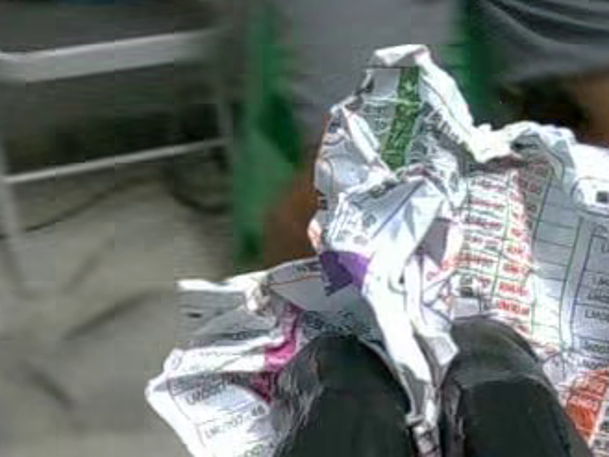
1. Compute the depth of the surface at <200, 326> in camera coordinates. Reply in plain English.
The z-distance from the camera to the surface at <200, 326> is 4.5 inches.
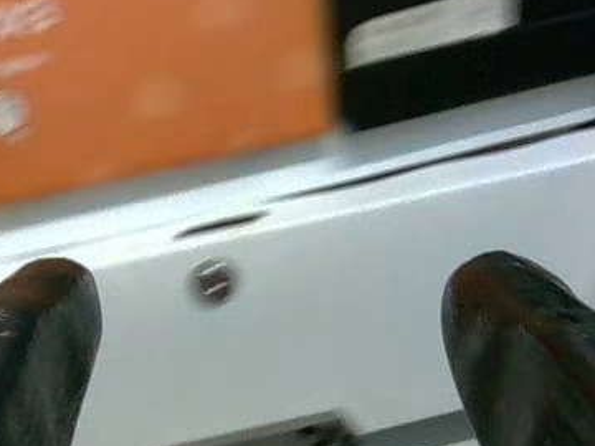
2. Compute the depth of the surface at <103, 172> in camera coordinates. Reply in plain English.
The z-distance from the camera to the surface at <103, 172> is 12.1 inches.
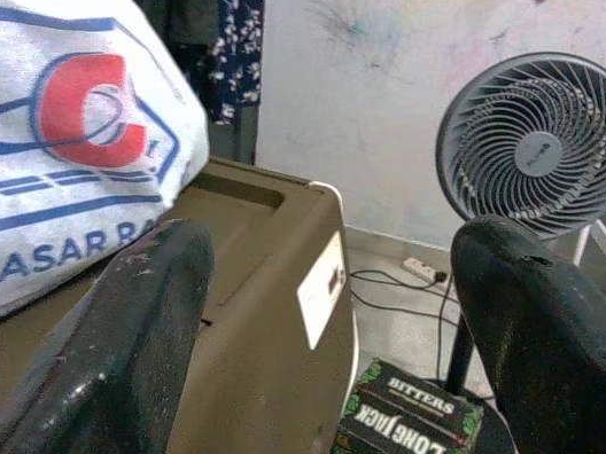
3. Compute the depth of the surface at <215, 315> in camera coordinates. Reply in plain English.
The z-distance from the camera to the surface at <215, 315> is 9.6 inches.
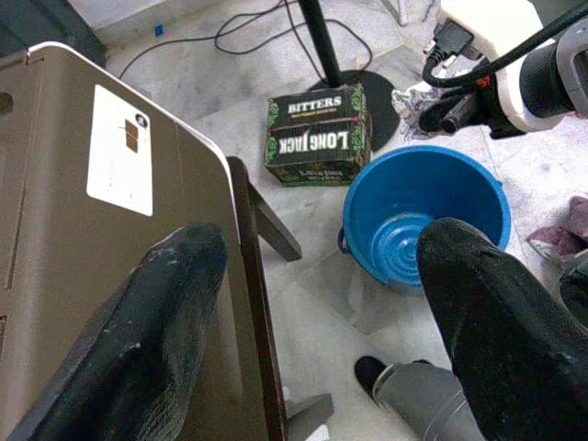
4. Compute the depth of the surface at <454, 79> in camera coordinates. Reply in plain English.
The z-distance from the camera to the surface at <454, 79> is 10.0 inches.
